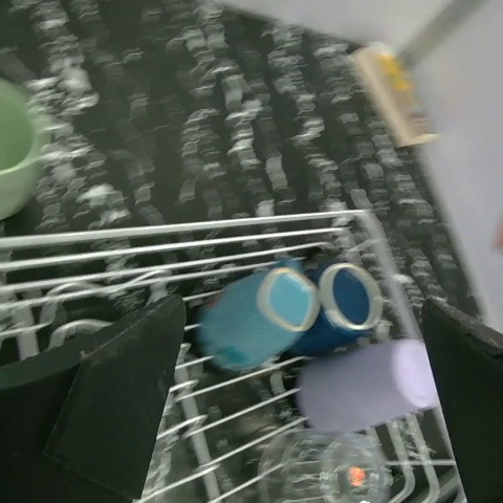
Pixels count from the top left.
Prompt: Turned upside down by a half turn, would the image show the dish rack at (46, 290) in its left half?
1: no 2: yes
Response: 1

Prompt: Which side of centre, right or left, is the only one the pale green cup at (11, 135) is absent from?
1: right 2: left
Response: 1

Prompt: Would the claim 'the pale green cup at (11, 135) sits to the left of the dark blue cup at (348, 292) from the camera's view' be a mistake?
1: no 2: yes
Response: 1

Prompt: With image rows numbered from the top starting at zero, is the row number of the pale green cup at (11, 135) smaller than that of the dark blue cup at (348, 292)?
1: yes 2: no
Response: 1

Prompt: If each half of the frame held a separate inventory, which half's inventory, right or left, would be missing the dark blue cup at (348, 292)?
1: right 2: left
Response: 2

